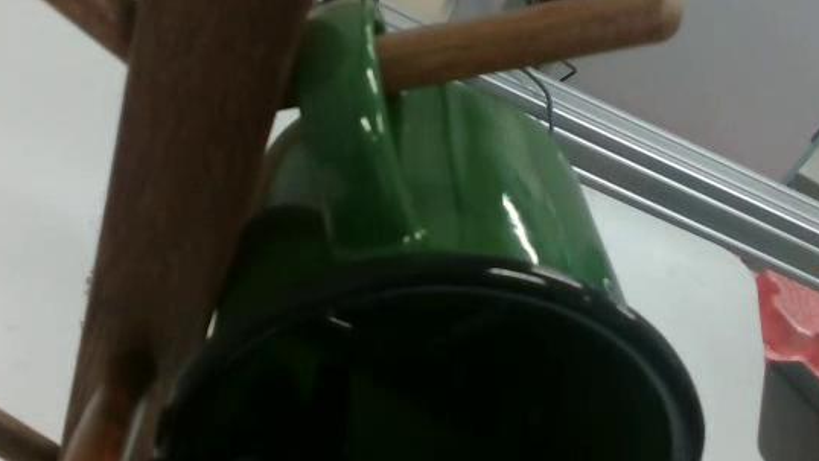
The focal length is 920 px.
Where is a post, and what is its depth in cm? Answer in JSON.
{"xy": [215, 82], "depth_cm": 12.6}
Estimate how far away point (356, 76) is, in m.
0.132
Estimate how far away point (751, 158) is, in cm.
107.5
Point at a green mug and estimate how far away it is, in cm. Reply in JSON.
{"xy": [497, 195], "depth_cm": 15.6}
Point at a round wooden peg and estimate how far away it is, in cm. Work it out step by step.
Pixel: (535, 32)
Endpoints: (383, 66), (681, 6)
Span in pixels = sqrt((681 - 383)**2 + (66 - 6)**2) = 304 px
True span ~ 4.2 cm
Depth = focal length * true span / span in pixels = 920 * 4.2 / 304 = 12.7 cm
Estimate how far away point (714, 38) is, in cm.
100.3
